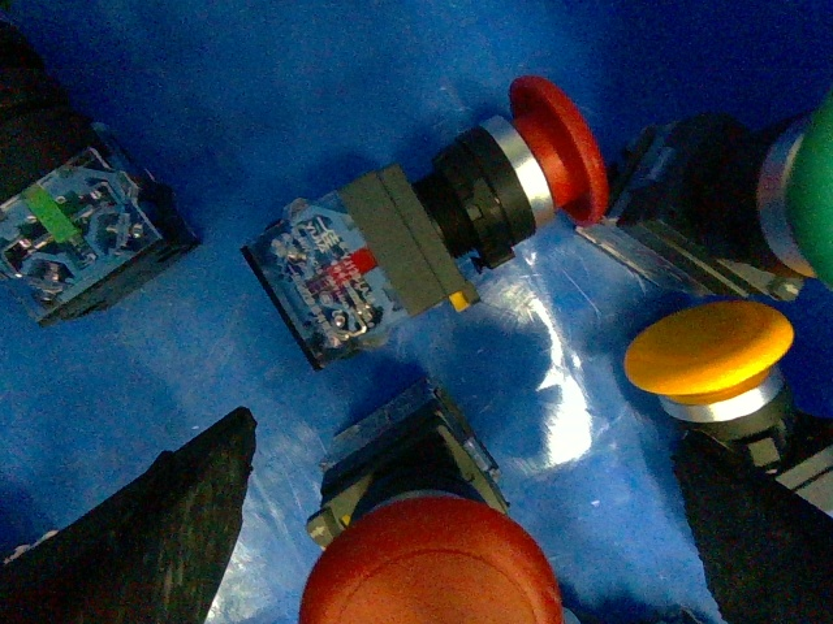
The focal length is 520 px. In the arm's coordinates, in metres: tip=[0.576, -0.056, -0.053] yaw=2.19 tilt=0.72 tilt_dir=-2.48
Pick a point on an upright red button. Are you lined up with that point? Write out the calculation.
Upright red button: at (436, 573)
Where the gripper would land if it went straight down: (458, 428)
Error right in the image ≈ -0.006 m
Error up in the image ≈ -0.019 m
Image right, in the arm's axes = (cos(yaw), sin(yaw)) = (cos(2.19), sin(2.19)) = (-0.580, 0.814)
Image up, in the arm's axes = (-sin(yaw), cos(yaw)) = (-0.814, -0.580)
Move = error right × image right + error up × image up = -0.006 × (-0.580, 0.814) + (-0.019) × (-0.814, -0.580) = (0.019, 0.006) m
New position = tip + move = (0.576, -0.056) + (0.019, 0.006) = (0.595, -0.050) m
Distance to move = √(0.019² + 0.006²) = 0.01992 m
Lined up (within 0.02 m)? 0.01992 < 0.02, so yes
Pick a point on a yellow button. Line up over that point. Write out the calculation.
Yellow button: at (711, 349)
Where the gripper would land if it went straight down: (458, 428)
Error right in the image ≈ 0.059 m
Error up in the image ≈ 0.019 m
Image right, in the arm's axes = (cos(yaw), sin(yaw)) = (cos(2.19), sin(2.19)) = (-0.580, 0.814)
Image up, in the arm's axes = (-sin(yaw), cos(yaw)) = (-0.814, -0.580)
Move = error right × image right + error up × image up = 0.059 × (-0.580, 0.814) + 0.019 × (-0.814, -0.580) = (-0.050, 0.037) m
New position = tip + move = (0.576, -0.056) + (-0.050, 0.037) = (0.526, -0.019) m
Distance to move = √((-0.050)² + 0.037²) = 0.062 m
Lined up before the move (within 0.02 m)? 0.062 ≥ 0.02, so no
